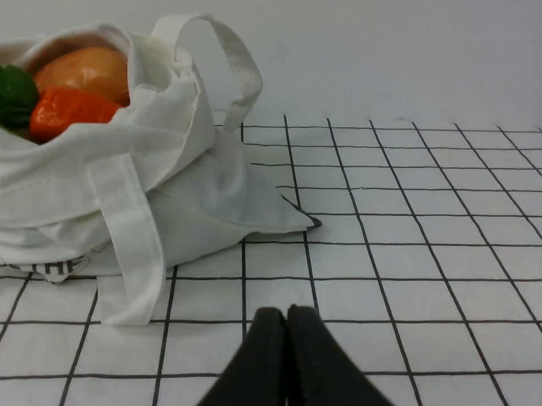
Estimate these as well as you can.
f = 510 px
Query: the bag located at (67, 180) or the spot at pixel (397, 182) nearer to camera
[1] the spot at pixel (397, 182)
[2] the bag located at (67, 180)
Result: [2] the bag located at (67, 180)
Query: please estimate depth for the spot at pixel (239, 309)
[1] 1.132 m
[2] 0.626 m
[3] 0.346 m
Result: [3] 0.346 m
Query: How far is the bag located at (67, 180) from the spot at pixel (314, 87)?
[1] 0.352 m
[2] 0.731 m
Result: [1] 0.352 m
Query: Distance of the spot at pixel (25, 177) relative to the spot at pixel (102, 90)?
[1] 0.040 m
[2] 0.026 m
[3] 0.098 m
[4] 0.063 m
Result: [3] 0.098 m
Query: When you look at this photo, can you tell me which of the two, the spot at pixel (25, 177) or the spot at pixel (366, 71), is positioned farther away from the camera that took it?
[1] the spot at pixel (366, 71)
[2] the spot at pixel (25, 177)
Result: [1] the spot at pixel (366, 71)
